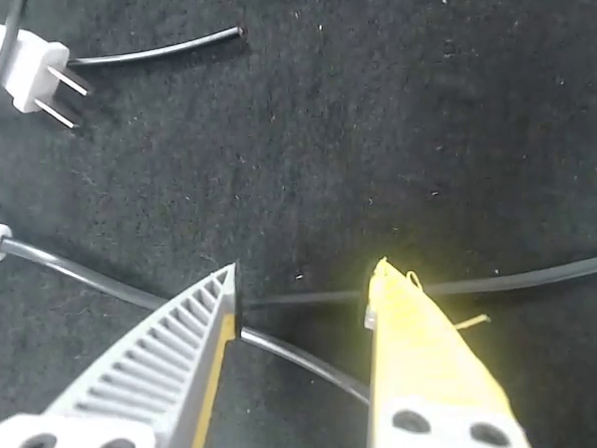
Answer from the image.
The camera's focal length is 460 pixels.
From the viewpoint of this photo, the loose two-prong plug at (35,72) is 138 mm away.
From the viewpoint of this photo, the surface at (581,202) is 155 mm away.
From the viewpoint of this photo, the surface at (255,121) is 155 mm away.
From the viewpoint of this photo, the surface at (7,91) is 154 mm away.
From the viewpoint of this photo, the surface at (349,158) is 155 mm away.
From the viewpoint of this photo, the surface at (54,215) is 152 mm away.
